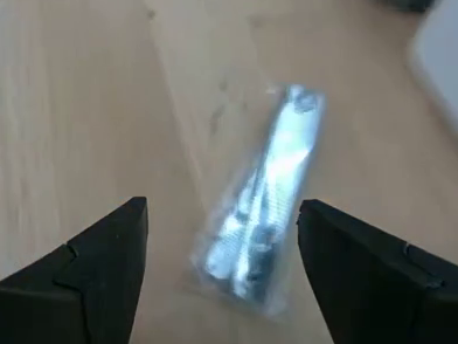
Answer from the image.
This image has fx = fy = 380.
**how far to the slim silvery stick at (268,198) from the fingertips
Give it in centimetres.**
About 2.9 cm.

